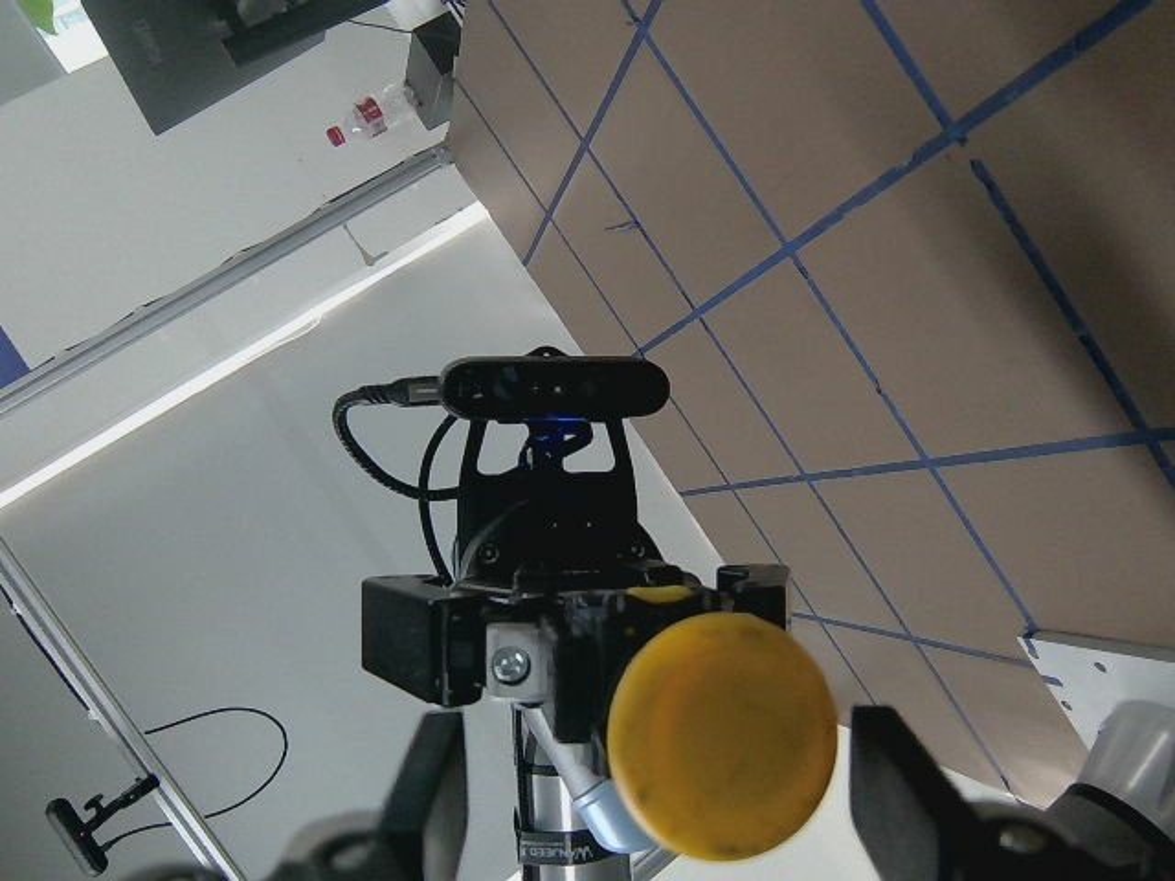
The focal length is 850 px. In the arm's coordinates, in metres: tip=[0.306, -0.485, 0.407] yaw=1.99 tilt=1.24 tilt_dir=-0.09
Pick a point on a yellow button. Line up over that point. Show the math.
Yellow button: at (724, 714)
Spot straight below the gripper: right of the image
Gap right in the image ≈ 0.005 m, after correcting for the viewing angle (in raw pixels, the point is left of the landing spot)
Gap up in the image ≈ 0.029 m
Image right, in the arm's axes = (cos(yaw), sin(yaw)) = (cos(1.99), sin(1.99)) = (-0.407, 0.913)
Image up, in the arm's axes = (-sin(yaw), cos(yaw)) = (-0.913, -0.407)
Move = gap right · image right + gap up · image up = 0.005 · (-0.407, 0.913) + 0.029 · (-0.913, -0.407) = (-0.029, -0.007) m
New position = tip + move = (0.306, -0.485) + (-0.029, -0.007) = (0.277, -0.492) m
Distance to move = √((-0.029)² + (-0.007)²) = 0.030 m
Lined up before the move (within 0.02 m)? 0.030 ≥ 0.02, so no
